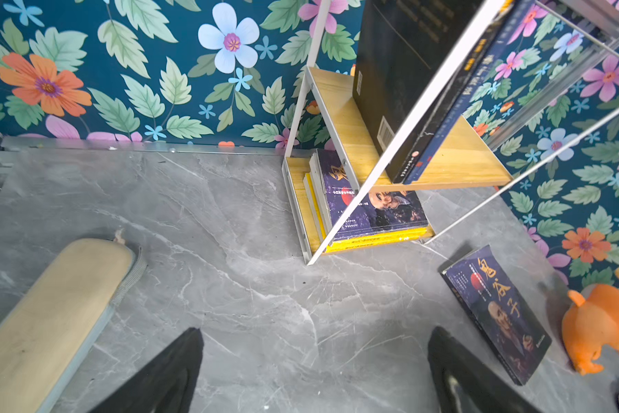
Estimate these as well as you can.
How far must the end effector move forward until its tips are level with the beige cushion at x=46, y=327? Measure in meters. 0.094
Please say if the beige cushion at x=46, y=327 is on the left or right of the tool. left
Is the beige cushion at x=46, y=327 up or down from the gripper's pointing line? down
